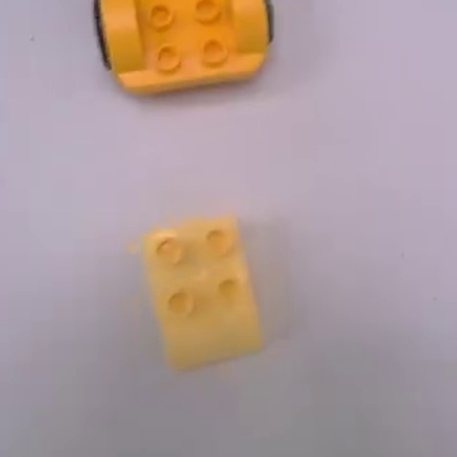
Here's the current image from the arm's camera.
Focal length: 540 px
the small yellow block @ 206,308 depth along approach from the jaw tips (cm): 6.1
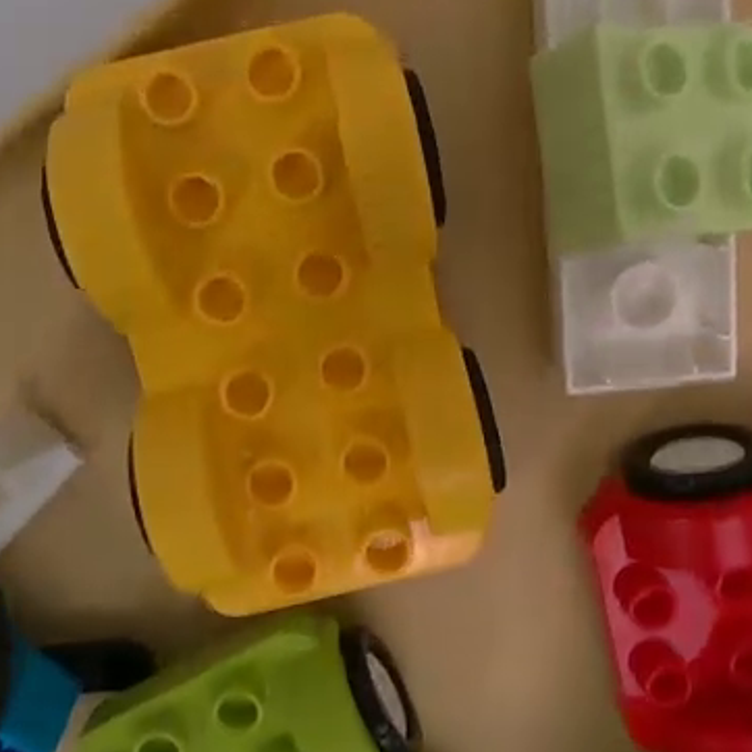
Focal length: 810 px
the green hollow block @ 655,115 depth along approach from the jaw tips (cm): 5.9
